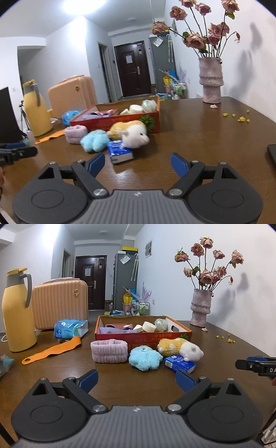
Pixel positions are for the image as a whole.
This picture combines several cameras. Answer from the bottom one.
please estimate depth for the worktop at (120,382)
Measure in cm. Roughly 28.1 cm from the viewpoint.
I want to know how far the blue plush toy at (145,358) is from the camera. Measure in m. It's about 0.326 m away.
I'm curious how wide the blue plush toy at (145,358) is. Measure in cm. Best guess: 8.4 cm.
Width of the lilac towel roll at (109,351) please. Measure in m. About 0.065 m, judging by the image.
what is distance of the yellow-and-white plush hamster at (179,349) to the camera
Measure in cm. Its depth is about 34.8 cm.
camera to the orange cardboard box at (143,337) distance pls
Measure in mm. Roughly 388 mm.
